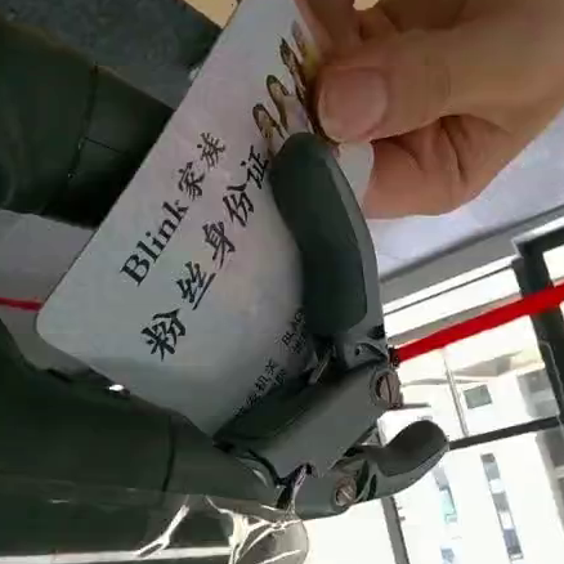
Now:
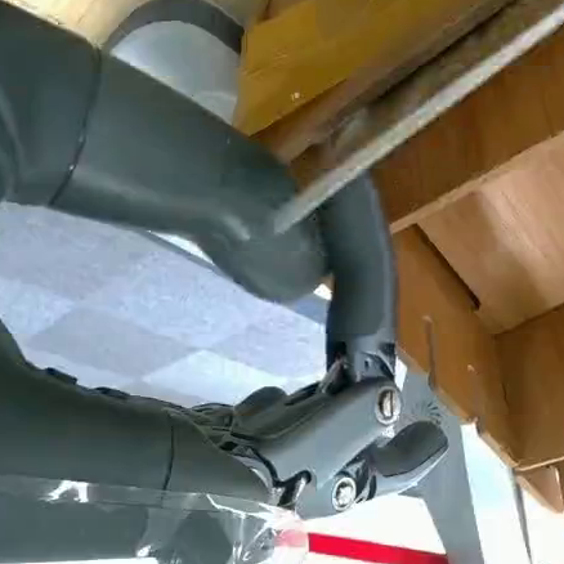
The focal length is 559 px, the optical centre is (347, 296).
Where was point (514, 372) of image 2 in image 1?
out of view
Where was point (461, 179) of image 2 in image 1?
out of view
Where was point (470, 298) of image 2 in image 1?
out of view
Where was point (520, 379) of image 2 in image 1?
out of view
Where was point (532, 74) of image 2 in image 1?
out of view
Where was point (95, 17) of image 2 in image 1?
out of view
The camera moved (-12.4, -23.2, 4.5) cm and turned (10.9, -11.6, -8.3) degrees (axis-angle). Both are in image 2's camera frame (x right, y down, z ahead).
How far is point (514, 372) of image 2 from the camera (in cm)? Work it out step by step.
Same point in image 1: out of view, so can't triangulate
Estimated depth ≈ 20.4 cm
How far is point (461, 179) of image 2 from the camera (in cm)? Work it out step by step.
Same point in image 1: out of view, so can't triangulate
Estimated depth ≈ 12.6 cm
